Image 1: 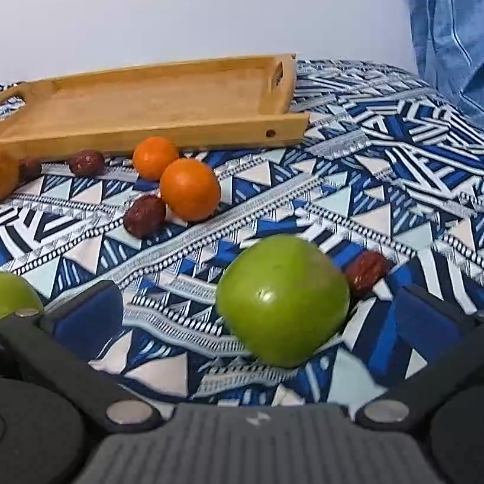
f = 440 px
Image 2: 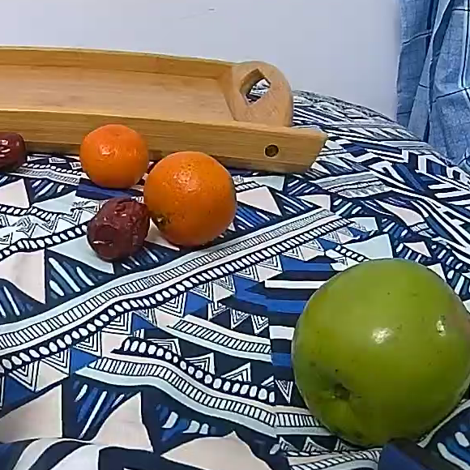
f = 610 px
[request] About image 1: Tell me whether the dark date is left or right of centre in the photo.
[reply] right
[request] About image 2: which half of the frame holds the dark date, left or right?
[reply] left
